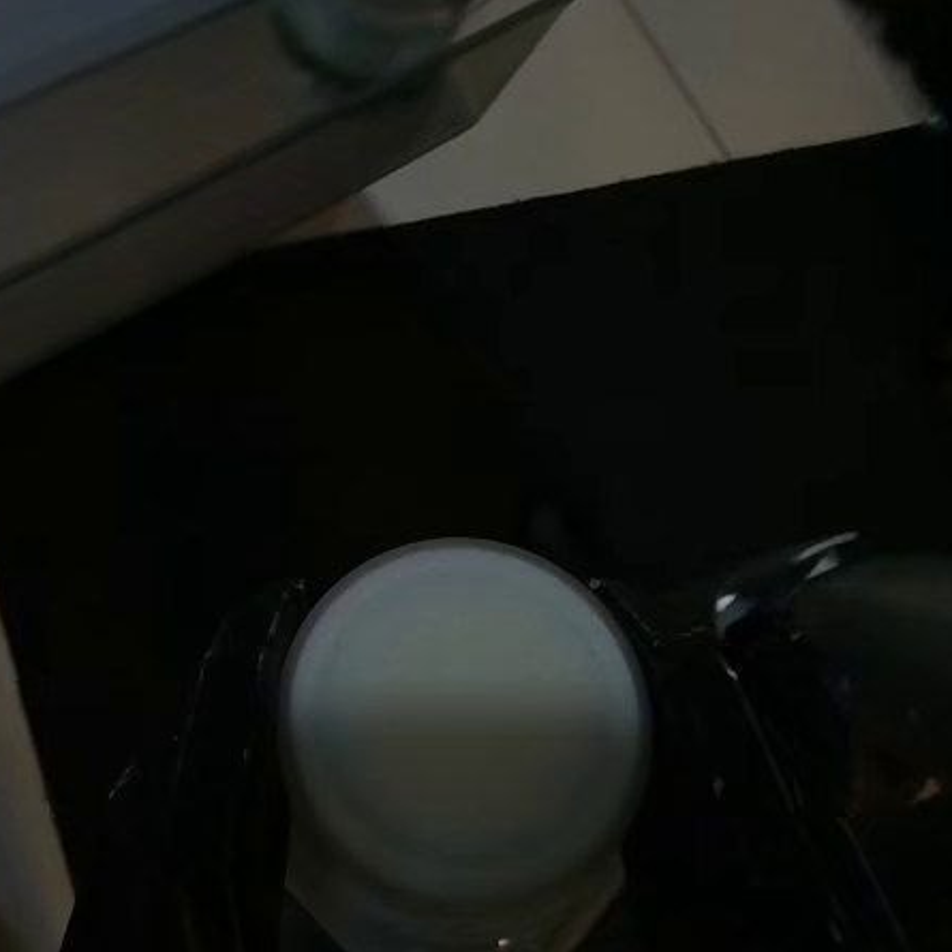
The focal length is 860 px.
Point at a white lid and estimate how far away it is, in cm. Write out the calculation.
Location: (465, 717)
Edge pixels: (285, 720), (647, 720)
Apparent span = 647 - 285 = 362 px
Real span ≈ 3.3 cm
Distance from the camera = focal length * real span / apparent span = 860 * 3.3 / 362 = 7.8 cm
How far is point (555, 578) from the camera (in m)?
0.083
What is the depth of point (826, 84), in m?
0.787
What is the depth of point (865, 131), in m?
0.801
